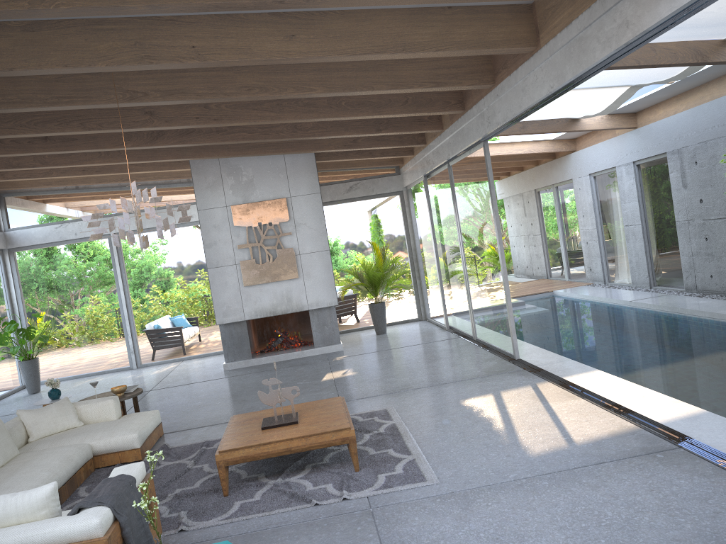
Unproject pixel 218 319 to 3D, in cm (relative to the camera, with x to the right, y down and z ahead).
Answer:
(-240, 78, 1039)

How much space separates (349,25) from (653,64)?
13.9 feet

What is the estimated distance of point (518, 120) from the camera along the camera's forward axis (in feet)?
21.5

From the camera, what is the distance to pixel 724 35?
7384 millimetres

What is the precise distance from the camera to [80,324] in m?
12.2

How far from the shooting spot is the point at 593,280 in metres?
14.5

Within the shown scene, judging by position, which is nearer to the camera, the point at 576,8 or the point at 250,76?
the point at 576,8

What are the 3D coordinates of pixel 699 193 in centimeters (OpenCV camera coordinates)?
(548, -128, 1025)

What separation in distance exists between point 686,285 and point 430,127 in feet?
18.5

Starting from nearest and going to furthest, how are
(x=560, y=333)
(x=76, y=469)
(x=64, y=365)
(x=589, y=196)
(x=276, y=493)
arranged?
(x=276, y=493) < (x=76, y=469) < (x=560, y=333) < (x=64, y=365) < (x=589, y=196)

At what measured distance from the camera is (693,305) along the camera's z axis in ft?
31.6

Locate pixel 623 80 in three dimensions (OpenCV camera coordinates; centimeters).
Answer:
(355, -261, 857)

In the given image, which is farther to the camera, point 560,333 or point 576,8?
point 560,333

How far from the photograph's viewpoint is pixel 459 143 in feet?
27.1

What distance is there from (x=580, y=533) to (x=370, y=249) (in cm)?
966

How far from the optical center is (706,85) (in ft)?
32.2

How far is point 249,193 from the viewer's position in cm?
1039

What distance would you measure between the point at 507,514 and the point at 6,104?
5762 mm

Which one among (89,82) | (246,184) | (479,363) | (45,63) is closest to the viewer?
(45,63)

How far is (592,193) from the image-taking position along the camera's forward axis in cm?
1390

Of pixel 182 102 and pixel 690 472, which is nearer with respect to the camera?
pixel 690 472

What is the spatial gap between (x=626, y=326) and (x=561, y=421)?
4.55 meters

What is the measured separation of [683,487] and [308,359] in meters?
7.13
